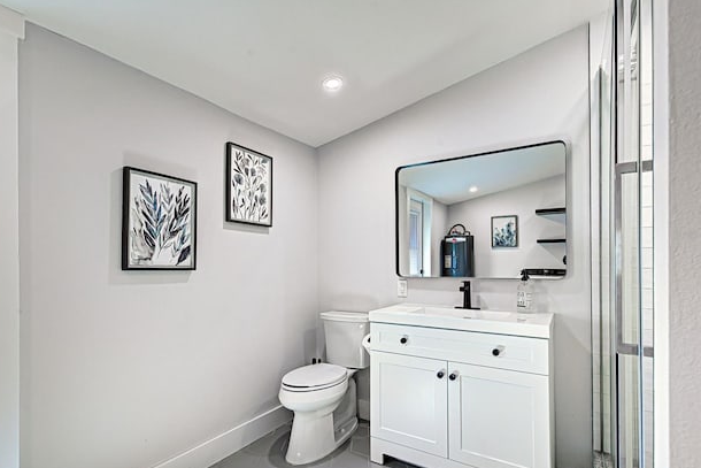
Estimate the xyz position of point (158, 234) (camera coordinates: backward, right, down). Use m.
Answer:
(-2.05, -0.99, 0.00)

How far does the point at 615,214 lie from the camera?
147 cm

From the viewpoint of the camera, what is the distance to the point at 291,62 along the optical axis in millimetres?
2126

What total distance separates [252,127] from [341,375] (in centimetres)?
175

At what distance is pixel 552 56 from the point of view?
236 cm

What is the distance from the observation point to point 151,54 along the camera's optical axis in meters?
1.90

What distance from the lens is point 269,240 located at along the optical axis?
2824 mm

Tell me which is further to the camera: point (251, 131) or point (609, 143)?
point (251, 131)

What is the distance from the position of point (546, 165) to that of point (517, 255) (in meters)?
0.57

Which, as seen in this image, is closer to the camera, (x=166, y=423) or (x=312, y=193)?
(x=166, y=423)

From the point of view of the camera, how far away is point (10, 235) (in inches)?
59.3

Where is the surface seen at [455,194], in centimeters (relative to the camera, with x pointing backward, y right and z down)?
(-267, 70, -26)

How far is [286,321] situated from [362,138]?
149 centimetres

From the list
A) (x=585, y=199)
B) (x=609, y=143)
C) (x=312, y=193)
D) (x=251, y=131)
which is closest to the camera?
(x=609, y=143)

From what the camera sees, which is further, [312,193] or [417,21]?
[312,193]

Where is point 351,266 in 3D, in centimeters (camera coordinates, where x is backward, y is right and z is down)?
(-309, 0, 25)

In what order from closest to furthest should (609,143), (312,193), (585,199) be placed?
1. (609,143)
2. (585,199)
3. (312,193)

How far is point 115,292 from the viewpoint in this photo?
188 centimetres

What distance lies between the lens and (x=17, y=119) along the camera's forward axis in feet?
5.07

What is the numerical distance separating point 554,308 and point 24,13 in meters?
2.86

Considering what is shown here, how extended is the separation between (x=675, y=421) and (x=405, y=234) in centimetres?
232

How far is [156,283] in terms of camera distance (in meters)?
2.07

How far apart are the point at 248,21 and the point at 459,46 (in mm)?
1159
